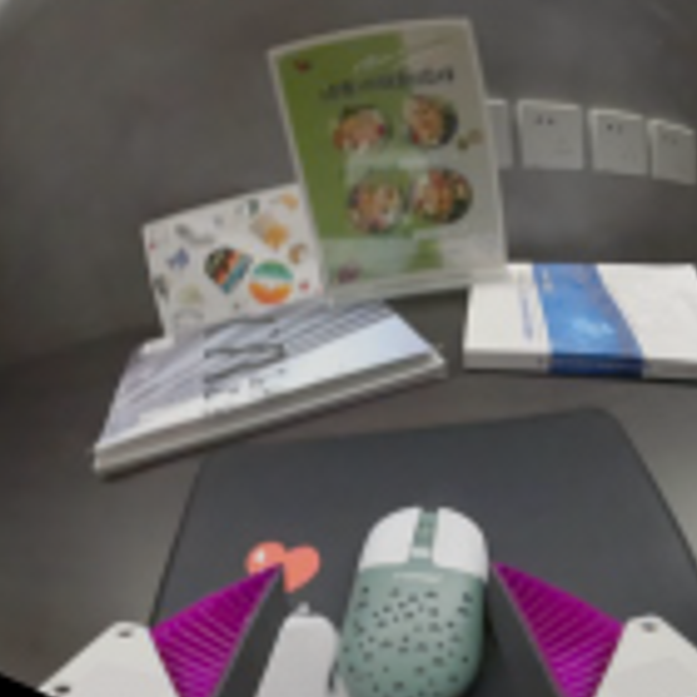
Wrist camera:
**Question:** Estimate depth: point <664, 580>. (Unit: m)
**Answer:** 0.150 m

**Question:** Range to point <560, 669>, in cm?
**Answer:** 7.2 cm

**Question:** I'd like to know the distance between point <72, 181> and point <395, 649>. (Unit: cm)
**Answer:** 66.6 cm

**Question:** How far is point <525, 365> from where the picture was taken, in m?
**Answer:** 0.336 m

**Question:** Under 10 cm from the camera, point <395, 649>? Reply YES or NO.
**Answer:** NO

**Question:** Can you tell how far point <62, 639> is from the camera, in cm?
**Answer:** 16.7 cm

